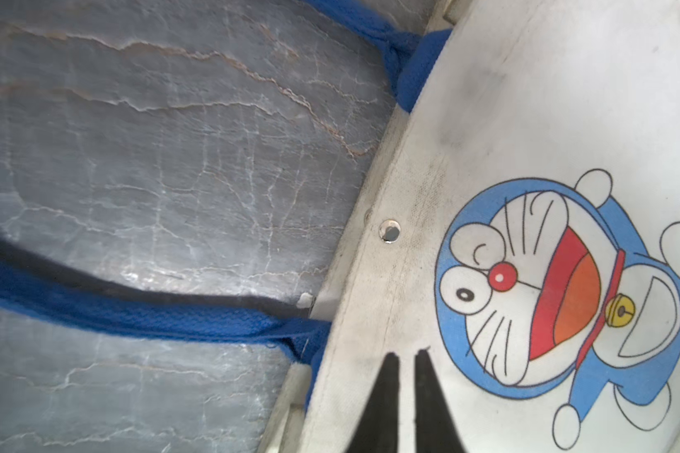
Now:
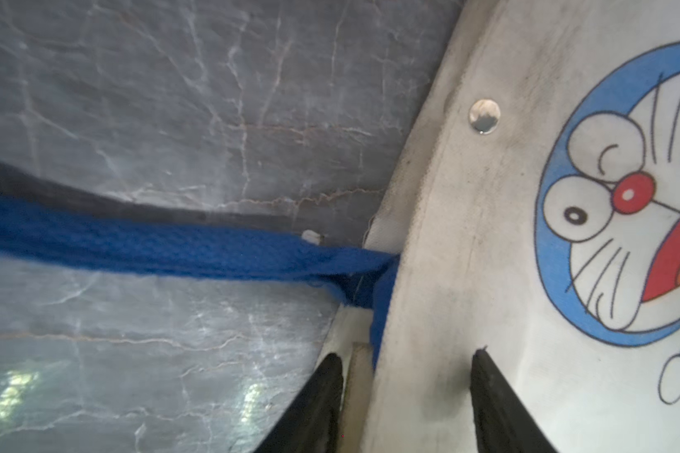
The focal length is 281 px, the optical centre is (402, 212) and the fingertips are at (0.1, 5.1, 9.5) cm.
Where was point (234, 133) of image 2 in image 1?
[265, 232]
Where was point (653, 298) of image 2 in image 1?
[538, 356]
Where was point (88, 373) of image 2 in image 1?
[143, 396]
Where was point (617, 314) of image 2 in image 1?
[510, 372]
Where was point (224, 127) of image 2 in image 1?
[260, 229]
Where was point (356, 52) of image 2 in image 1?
[341, 184]
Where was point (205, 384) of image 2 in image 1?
[219, 411]
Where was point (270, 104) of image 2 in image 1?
[288, 214]
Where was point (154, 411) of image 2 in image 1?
[179, 432]
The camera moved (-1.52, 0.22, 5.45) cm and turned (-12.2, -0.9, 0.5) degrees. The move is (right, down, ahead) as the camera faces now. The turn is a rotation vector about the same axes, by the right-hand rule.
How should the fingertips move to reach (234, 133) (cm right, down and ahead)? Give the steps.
In image 1: (265, 232)
Lens distortion: small, but non-square pixels can throw off triangulation
Depth ≈ 8.2 cm
Right of the camera = (x − centre x) × depth / focal length = (234 − 402) × 8.2 / 281 = -4.9 cm
Down from the camera = (y − centre y) × depth / focal length = (133 − 212) × 8.2 / 281 = -2.3 cm
Offset = (right, down, depth) − fingertips = (-4.9, -2.3, 8.2) − (0.1, 5.1, 9.5) = (-5.0, -7.4, -1.3) cm
Would closing now pinch that exact spot? no
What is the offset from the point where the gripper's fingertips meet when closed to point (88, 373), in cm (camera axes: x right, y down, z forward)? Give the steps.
In image 1: (143, 396)
Lens distortion: small
Corrected for the turn = (143, 396) rotated by (12.2, 0.9, -0.5) degrees = (178, 320)
Disparity in x = 178 − 88 = 90 px
Pixels from centre = 178 − 402 = -224 px
Depth = (focal length × move right − pixels from centre × move ahead) / disparity = (281 × (-1.52) − (-224) × 5.45) / 90 = (-427.12 − (-1220.8)) / 90 = 793.68 / 90 = 8.8 cm
Right of the camera ≈ -9.9 cm
Down from the camera ≈ 4.7 cm
Offset = (right, down, depth) − fingertips = (-9.9, 4.7, 8.8) − (0.1, 5.1, 9.5) = (-10.0, -0.4, -0.7) cm
Would closing now pinch that exact spot? no
